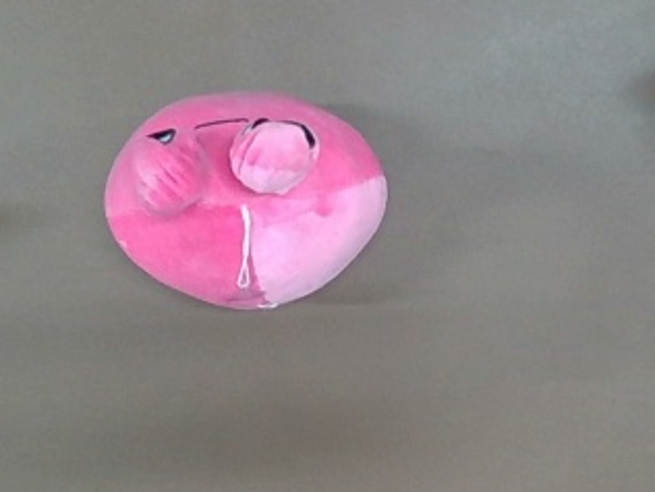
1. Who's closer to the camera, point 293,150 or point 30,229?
point 293,150
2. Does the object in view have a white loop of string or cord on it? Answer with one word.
Yes
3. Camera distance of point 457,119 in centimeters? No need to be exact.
62 cm
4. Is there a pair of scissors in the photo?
No, there isn't
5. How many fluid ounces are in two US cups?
16 fluid ounces
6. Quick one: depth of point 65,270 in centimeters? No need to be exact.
68 cm
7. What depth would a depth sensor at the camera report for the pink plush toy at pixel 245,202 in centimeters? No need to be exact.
50 cm
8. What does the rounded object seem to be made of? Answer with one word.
Fabric
